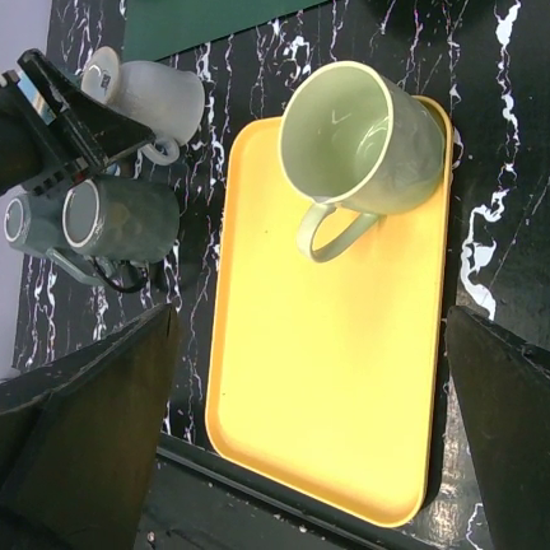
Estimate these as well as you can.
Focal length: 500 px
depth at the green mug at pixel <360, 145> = 38.3 cm
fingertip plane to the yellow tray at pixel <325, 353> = 11.3 cm
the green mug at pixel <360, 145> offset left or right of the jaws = 3.6 cm right
